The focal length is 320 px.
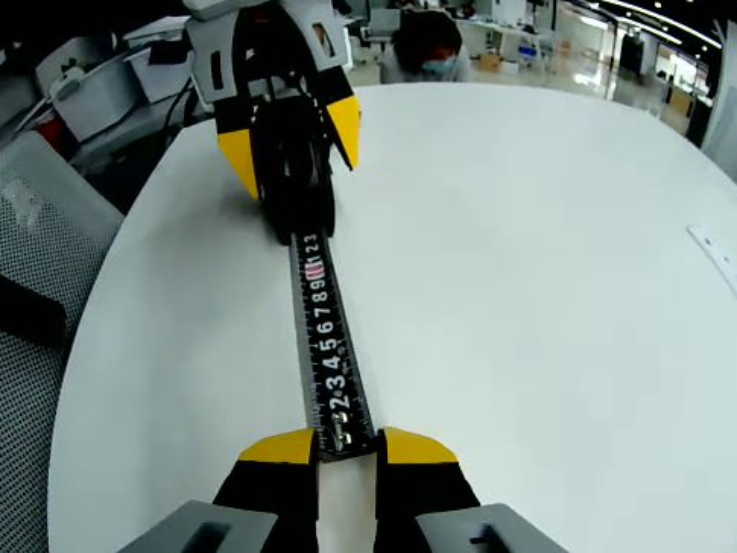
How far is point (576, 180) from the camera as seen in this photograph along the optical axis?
0.851 ft

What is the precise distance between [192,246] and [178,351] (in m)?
0.10

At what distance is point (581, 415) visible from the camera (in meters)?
0.12

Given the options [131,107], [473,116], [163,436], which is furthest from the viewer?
[131,107]

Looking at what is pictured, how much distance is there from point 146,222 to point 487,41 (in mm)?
5024

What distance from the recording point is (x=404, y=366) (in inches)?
5.96

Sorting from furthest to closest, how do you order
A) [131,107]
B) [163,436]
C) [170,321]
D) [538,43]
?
1. [538,43]
2. [131,107]
3. [170,321]
4. [163,436]

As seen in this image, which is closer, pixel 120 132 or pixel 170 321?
pixel 170 321

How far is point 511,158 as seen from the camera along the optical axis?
28.1cm

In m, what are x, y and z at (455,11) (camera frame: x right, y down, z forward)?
(1.493, -4.268, 3.771)

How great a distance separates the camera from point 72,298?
0.636 ft

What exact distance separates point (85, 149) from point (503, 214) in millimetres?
1420

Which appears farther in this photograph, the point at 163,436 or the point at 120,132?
the point at 120,132

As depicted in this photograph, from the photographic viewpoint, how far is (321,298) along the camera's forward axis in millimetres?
171

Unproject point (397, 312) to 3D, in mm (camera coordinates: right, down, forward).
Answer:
(16, 19, 173)

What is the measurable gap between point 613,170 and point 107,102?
1.49 meters

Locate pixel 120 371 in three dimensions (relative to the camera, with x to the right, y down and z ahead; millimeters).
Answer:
(-151, 60, 149)

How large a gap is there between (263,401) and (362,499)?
0.216 feet

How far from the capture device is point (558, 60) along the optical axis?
3547 mm

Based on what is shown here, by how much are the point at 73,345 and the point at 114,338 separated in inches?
1.89

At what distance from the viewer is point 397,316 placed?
17.0 cm

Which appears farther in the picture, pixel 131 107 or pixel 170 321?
pixel 131 107

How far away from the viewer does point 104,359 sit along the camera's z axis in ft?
0.51
